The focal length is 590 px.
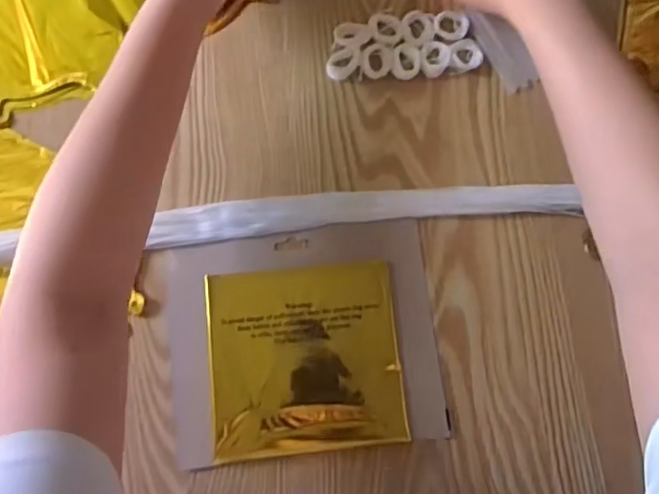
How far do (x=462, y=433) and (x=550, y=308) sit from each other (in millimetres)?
115

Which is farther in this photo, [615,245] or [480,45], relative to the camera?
[480,45]

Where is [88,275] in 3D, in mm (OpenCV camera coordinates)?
(-130, 15, 313)

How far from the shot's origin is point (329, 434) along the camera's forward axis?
429 mm

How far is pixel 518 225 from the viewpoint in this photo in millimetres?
463

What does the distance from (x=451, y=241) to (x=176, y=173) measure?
221 mm

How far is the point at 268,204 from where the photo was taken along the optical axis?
1.466ft

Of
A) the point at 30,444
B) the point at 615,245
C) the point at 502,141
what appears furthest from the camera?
the point at 502,141

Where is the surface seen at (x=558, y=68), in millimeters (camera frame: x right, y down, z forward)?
(148, -115, 386)

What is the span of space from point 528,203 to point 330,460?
0.797 ft

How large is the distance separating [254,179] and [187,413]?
0.183m

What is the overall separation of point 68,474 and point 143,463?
6.93 inches

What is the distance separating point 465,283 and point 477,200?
0.065 m

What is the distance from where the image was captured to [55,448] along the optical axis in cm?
25.8

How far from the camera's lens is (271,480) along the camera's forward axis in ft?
1.392

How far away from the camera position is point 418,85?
0.478m

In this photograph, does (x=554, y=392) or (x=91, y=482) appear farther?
(x=554, y=392)

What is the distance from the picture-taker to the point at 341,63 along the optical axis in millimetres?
472

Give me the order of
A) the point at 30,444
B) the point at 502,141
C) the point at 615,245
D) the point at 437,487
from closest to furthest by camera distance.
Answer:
the point at 30,444, the point at 615,245, the point at 437,487, the point at 502,141

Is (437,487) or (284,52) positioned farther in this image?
(284,52)

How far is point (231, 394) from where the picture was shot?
0.428 metres

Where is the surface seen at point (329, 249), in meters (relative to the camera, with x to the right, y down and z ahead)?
(0.000, 0.002, 0.453)

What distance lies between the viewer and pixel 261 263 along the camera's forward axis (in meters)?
0.446
